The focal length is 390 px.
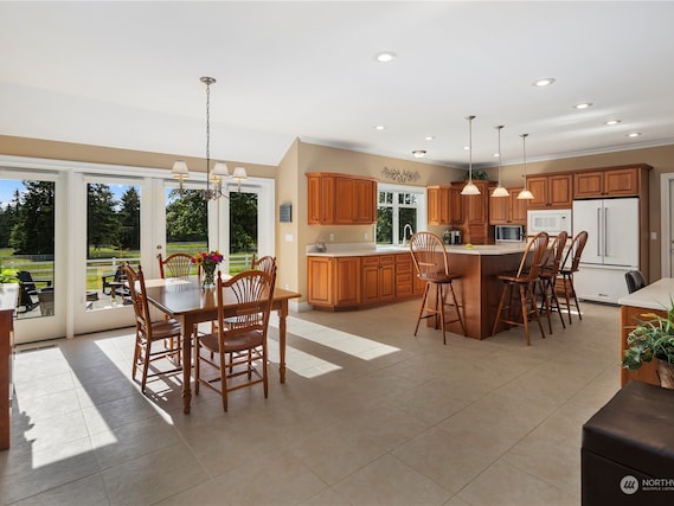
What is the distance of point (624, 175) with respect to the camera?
20.3 feet

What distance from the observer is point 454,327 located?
16.1 ft

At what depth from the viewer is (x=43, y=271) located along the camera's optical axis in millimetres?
4492

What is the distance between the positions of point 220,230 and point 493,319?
3936mm

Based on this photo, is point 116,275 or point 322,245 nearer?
point 116,275

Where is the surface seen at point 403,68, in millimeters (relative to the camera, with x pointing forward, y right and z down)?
(3358, 569, -1592)

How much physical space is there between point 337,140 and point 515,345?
152 inches

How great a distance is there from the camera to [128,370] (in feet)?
11.6

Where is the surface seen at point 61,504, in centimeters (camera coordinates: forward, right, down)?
(183, -132, 120)

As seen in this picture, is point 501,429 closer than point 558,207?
Yes

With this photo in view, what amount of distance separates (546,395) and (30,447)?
3569 millimetres

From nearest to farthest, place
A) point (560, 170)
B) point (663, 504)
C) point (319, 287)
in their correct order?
point (663, 504) < point (319, 287) < point (560, 170)

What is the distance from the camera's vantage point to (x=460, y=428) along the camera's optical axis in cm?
255

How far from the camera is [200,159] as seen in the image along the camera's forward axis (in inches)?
217

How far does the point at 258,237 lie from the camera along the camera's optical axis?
630cm

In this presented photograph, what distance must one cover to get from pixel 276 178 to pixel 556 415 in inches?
195

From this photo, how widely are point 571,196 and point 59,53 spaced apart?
7264 millimetres

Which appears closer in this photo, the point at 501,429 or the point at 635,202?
the point at 501,429

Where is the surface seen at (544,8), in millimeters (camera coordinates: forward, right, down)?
(2482, 1308, -1543)

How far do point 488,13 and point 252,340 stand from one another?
280cm

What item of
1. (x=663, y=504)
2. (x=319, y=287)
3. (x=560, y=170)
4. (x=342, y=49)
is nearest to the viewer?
(x=663, y=504)

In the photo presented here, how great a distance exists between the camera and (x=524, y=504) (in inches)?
72.9

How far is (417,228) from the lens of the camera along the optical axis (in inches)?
322
